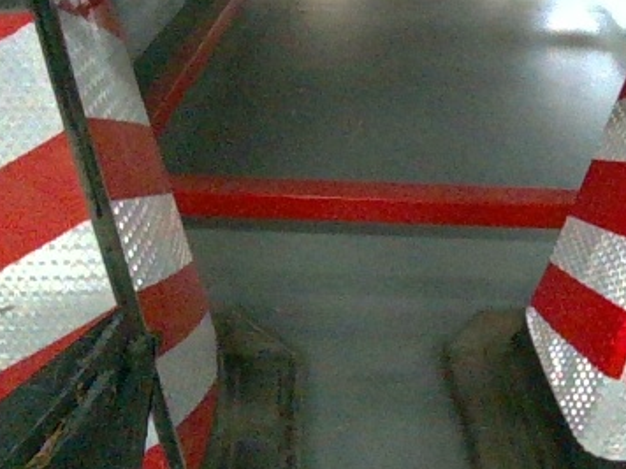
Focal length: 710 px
The camera depth at the spot at column 120, row 160 is 50.8 centimeters.
Looking at the spot at column 41, row 190 and the spot at column 433, row 331, the one further back is the spot at column 433, row 331.
The range from the camera to the spot at column 623, row 181 is 57.2 centimeters.
Seen from the camera, the spot at column 591, row 290 lies at a depth of 61.6 centimeters.
Of the pair the spot at column 484, row 378 and the spot at column 108, row 267, the one farther out is the spot at column 484, row 378.
